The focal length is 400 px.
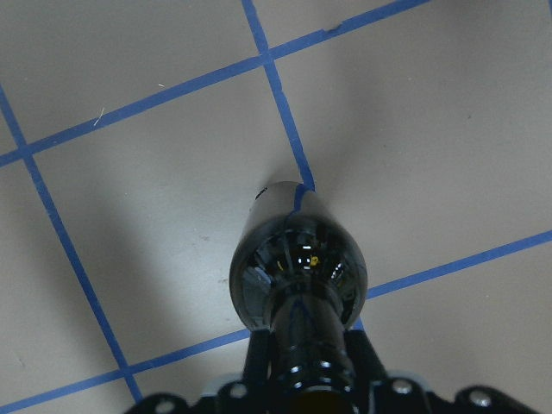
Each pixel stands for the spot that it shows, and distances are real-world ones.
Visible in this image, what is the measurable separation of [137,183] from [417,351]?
0.317 m

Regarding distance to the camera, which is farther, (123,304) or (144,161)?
(123,304)

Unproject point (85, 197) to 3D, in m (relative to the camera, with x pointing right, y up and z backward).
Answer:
(-0.185, 0.006, -0.377)

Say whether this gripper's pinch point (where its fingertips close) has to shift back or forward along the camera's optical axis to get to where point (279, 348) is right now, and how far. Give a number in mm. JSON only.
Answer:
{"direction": "back", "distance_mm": 19}

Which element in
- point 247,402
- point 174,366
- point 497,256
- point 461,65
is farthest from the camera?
point 174,366

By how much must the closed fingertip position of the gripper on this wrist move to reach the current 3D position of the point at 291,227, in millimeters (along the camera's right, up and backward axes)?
(-5, 48, -52)

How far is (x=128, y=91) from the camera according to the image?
357 mm

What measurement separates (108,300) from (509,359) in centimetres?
40.2

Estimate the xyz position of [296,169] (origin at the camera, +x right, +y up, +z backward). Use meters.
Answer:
(0.014, 0.032, -0.365)

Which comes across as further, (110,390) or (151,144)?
(110,390)

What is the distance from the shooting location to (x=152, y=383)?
1.350 feet

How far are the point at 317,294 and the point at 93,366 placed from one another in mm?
339

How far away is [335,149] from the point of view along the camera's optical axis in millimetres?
360

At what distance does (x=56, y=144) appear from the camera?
36.8cm

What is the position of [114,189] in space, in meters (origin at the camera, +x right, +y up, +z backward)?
(-0.157, 0.014, -0.374)

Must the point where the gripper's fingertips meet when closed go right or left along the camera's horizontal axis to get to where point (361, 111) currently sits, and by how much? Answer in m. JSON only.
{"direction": "right", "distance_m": 0.061}

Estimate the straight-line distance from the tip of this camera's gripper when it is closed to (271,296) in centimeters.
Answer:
3.8

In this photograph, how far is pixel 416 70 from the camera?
345 millimetres

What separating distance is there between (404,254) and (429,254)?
0.023 metres

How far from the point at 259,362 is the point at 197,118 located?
0.891 feet

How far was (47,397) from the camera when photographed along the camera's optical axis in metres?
0.419

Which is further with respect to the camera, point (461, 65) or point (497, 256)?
point (497, 256)

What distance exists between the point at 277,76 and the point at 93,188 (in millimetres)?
200

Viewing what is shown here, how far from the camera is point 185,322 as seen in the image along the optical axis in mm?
397

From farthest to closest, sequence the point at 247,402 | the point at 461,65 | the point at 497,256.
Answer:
the point at 497,256 > the point at 461,65 > the point at 247,402

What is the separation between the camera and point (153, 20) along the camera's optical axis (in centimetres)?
34.4

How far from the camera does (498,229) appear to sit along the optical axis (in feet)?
1.211
